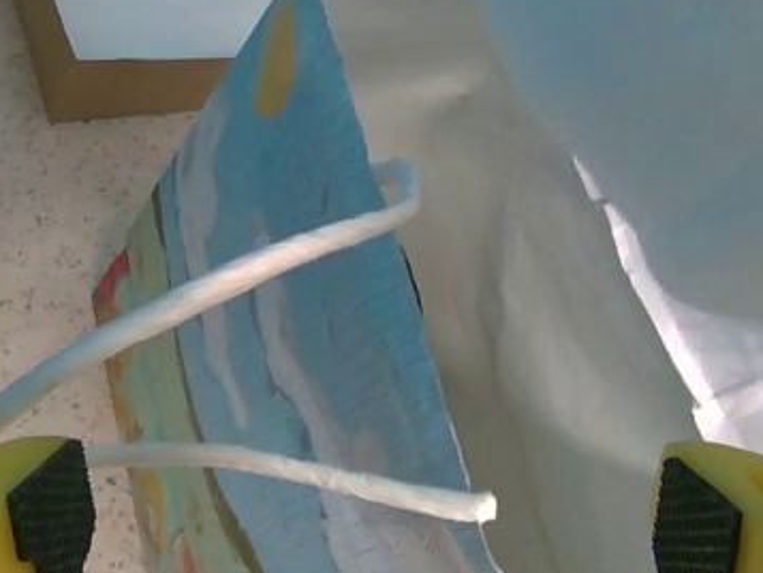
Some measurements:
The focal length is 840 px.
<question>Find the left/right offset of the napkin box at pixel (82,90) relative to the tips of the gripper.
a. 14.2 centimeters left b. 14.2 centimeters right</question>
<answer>a</answer>
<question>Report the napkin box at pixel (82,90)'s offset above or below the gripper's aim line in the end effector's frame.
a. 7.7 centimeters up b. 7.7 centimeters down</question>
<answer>b</answer>
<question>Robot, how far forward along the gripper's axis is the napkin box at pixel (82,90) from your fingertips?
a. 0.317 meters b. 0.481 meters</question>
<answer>a</answer>
